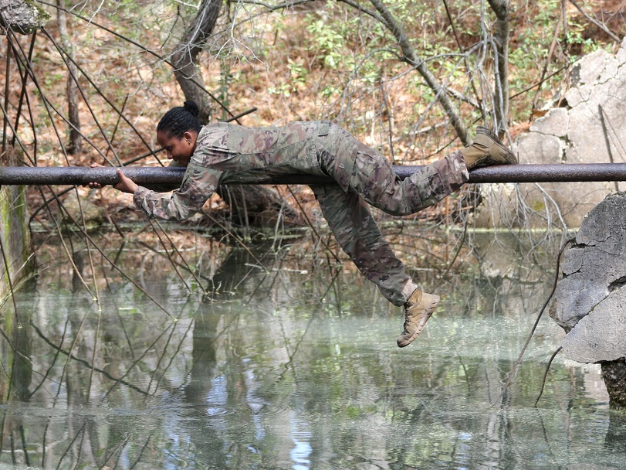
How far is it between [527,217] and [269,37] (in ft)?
46.9

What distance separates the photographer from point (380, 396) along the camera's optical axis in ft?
29.6

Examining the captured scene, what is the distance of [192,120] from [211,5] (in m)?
8.99

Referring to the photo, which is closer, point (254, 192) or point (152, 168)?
point (152, 168)

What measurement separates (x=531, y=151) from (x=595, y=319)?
11.6m

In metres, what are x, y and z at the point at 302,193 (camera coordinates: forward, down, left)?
(22.66, -0.54, 0.13)

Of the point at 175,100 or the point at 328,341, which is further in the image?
the point at 175,100

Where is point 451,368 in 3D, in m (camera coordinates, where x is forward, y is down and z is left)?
(10.03, 0.78, -0.80)

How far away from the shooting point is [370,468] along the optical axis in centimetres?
706

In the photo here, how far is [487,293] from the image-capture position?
14234 mm

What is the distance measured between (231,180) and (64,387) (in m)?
1.82

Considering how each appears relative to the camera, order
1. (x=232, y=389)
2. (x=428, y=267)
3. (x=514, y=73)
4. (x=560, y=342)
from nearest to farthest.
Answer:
(x=232, y=389)
(x=560, y=342)
(x=428, y=267)
(x=514, y=73)

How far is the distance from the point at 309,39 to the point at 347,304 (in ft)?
53.3

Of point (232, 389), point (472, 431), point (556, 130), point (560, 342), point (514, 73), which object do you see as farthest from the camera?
point (514, 73)

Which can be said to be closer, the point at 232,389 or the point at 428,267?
the point at 232,389

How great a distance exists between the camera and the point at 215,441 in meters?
7.73

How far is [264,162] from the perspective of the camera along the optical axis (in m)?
8.50

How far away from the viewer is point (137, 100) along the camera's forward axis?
97.6 ft

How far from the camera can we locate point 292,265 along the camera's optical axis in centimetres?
1741

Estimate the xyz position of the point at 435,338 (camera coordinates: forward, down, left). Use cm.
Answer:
(1139, 69, -81)

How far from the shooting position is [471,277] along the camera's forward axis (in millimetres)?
15523

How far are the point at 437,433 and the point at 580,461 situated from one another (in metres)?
0.94

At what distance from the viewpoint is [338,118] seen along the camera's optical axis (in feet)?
48.0
